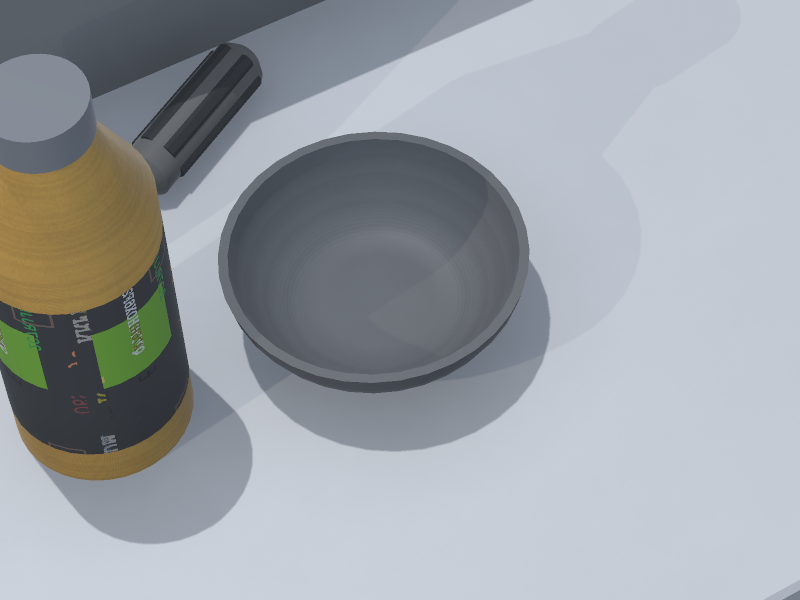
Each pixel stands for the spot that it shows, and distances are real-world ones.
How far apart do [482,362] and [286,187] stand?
3.29 inches

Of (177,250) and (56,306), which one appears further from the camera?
(177,250)

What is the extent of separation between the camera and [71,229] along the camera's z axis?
0.661 m

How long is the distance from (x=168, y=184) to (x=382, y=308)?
83 mm

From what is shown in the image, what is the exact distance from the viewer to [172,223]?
0.805 m

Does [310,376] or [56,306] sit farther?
[310,376]

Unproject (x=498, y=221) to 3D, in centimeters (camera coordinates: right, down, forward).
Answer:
(3.1, -2.4, 77.6)

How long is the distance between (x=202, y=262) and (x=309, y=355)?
5.5cm

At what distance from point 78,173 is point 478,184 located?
0.542ft

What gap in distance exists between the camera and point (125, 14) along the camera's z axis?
2.672 ft

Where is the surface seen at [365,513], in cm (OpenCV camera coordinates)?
(-1.0, 6.3, 74.0)

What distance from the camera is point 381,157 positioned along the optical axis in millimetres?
790

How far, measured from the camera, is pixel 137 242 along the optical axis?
2.210 feet

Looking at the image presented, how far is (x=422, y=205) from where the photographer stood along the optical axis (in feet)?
2.602

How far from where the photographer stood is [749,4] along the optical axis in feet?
2.796

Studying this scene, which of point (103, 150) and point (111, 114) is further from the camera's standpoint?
point (111, 114)

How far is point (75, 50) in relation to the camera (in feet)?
2.674
